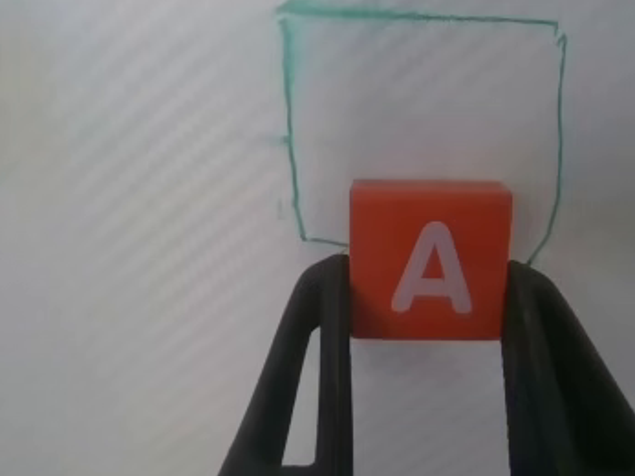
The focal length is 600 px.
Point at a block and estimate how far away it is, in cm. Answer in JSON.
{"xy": [429, 226], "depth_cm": 11.0}
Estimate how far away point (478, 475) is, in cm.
15.4
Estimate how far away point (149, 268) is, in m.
0.136
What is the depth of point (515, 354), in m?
0.103
